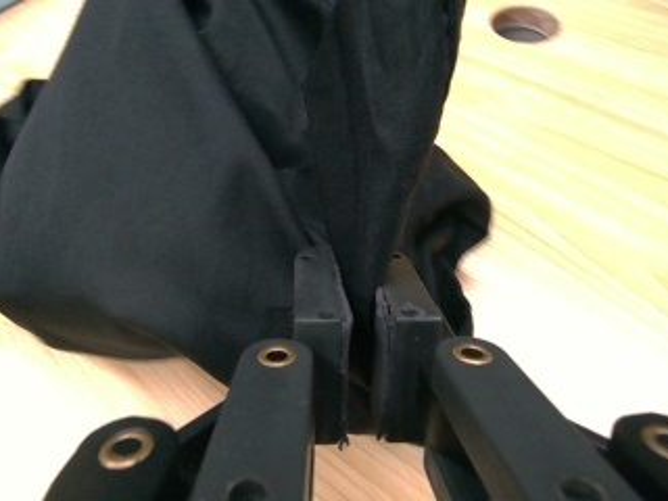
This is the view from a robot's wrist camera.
1. I want to know how far the surface at [518, 251] is from the camera. A rough figure will do. Tell me briefly.
10 inches from the camera.
2. I want to know how far the surface at [401, 476] is from the camera. A rough figure will do. Tell me briefly.
Roughly 7 inches from the viewpoint.
3. Can you tell me which is farther away, the surface at [610, 101] or the surface at [633, 316]? Tell me briefly.
The surface at [610, 101] is further away.
4. What is the distance between the camera and the surface at [587, 140]? A rough figure will do. Tell me briefly.
The surface at [587, 140] sits about 11 inches away.
5. Tell me the distance between the camera and the surface at [76, 326]. A rough figure will do. Tell me briefly.
Maybe 8 inches.
6. camera to the surface at [176, 97] distance pls
A rough figure will do. Tell me briefly.
The surface at [176, 97] sits about 7 inches away.
7. how far is it the surface at [401, 476] to the surface at [633, 316]
A rough figure will do. Tell me briefly.
Somewhere around 5 inches.
